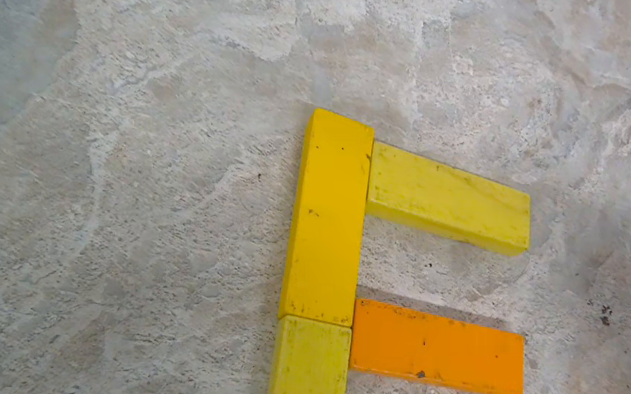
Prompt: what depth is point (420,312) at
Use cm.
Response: roughly 20.4 cm

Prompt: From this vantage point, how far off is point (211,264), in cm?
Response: roughly 20.1 cm

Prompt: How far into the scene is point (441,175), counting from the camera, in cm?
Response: roughly 23.2 cm

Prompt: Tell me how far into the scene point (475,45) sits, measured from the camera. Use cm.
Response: roughly 28.8 cm

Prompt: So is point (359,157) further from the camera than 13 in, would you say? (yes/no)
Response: no

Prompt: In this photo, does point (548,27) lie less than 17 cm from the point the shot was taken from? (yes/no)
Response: no

